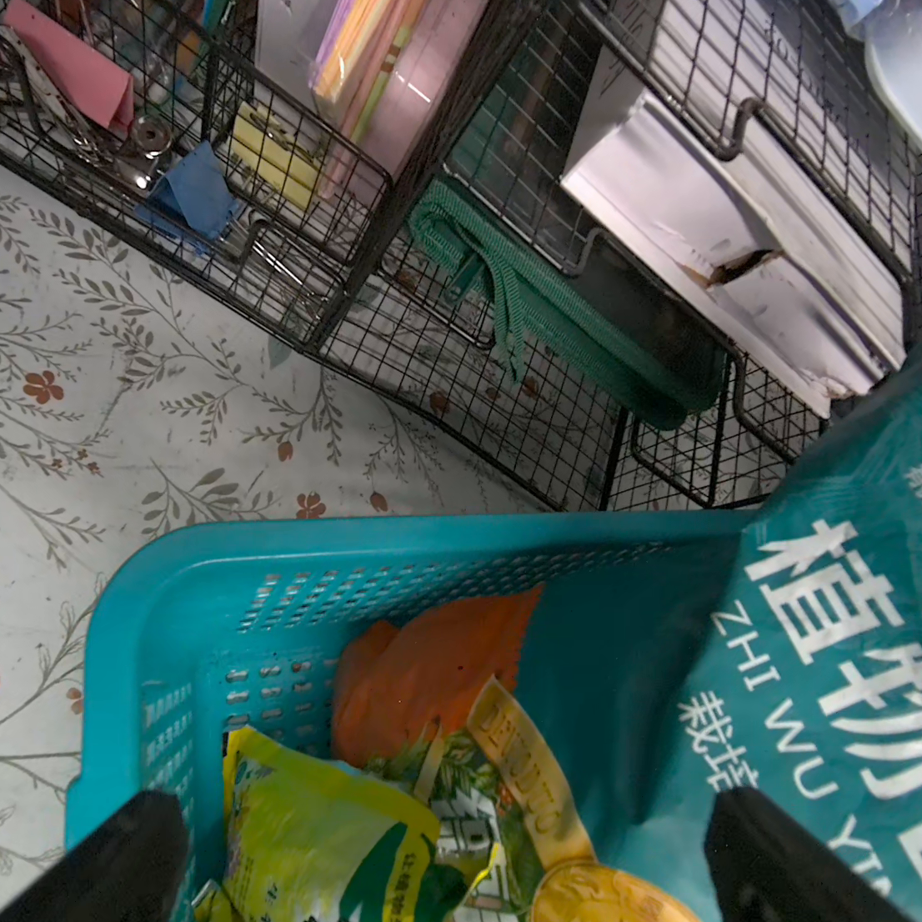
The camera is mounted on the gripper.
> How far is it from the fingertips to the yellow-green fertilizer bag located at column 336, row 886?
10.4 cm
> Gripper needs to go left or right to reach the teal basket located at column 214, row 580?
Left
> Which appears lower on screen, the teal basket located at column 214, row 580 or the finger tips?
The finger tips
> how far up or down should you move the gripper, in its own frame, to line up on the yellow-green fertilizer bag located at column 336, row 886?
Down by 9.0 cm
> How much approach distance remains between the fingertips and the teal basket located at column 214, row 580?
9.0 cm
